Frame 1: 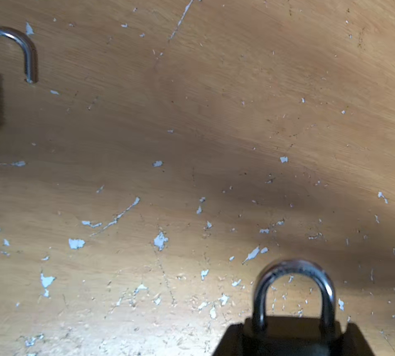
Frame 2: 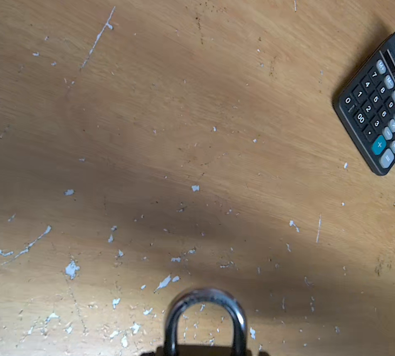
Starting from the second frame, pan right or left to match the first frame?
left
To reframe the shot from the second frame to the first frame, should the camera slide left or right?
left
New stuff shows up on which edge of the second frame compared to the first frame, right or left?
right
